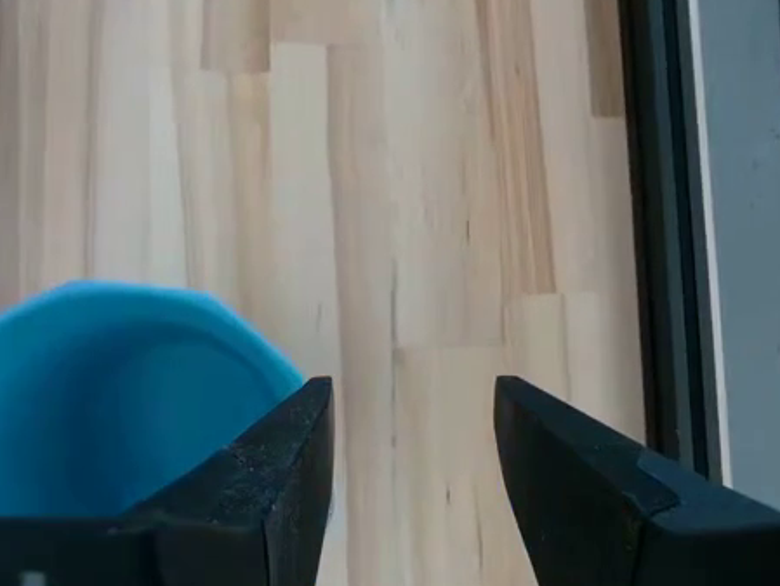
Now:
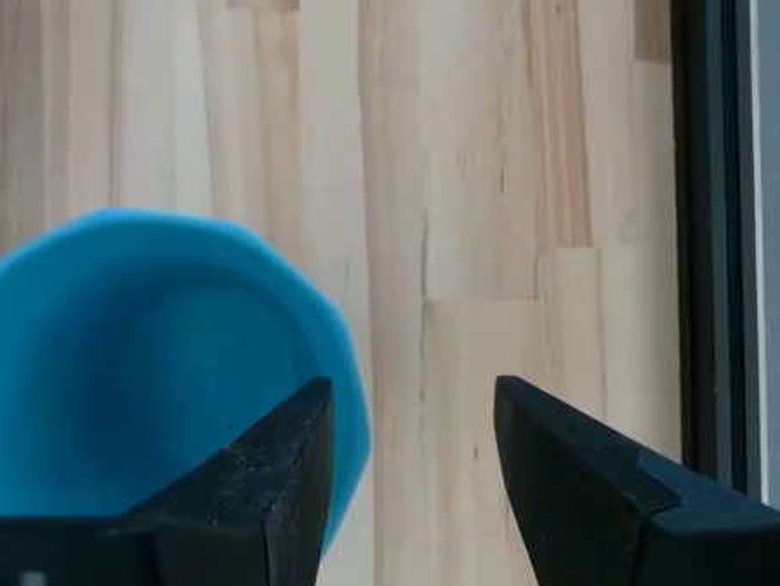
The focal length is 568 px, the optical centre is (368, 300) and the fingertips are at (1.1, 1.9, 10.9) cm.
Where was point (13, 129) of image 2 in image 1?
out of view
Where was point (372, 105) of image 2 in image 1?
[341, 160]
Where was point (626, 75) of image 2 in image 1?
[583, 130]
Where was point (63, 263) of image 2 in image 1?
[33, 332]
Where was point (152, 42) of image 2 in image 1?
[127, 103]
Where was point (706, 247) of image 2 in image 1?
[664, 291]
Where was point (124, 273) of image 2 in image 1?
[94, 335]
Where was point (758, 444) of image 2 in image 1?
[721, 472]
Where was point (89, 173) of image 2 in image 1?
[63, 229]
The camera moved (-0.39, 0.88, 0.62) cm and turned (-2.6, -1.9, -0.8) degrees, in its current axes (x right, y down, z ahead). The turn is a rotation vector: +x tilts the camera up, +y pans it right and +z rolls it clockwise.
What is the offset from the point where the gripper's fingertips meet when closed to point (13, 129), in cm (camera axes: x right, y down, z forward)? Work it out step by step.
Same point in image 1: out of view, so can't triangulate
Estimated depth ~ 19.9 cm
Right of the camera ~ -12.6 cm
Down from the camera ~ -6.1 cm
Offset = (right, down, depth) - fingertips = (-12.6, -6.1, 19.9) - (1.1, 1.9, 10.9) = (-13.7, -8.0, 9.0) cm
Would closing now pinch that exact spot? no
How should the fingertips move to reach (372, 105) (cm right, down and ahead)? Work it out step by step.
Same point in image 1: (341, 160)
Lens distortion: small
Without the rotation = (341, 160) rotated by (2.6, 1.9, 0.8) degrees = (362, 132)
Disparity in y = 132 - 105 = 27 px
Pixels from centre = 132 - 300 = -168 px
Depth = (focal length * move down - pixels from centre * move ahead) / disparity = (568 * 0.88 - (-168) * 0.62) / 27 = (499.84 - (-104.16)) / 27 = 604 / 27 = 22.4 cm
Right of the camera = (x - centre x) * depth / focal length = (372 - 368) * 22.4 / 568 = 0.2 cm
Down from the camera = (y - centre y) * depth / focal length = (105 - 300) * 22.4 / 568 = -7.7 cm
Offset = (right, down, depth) - fingertips = (0.2, -7.7, 22.4) - (1.1, 1.9, 10.9) = (-0.9, -9.6, 11.5) cm
Would closing now pinch that exact spot? no
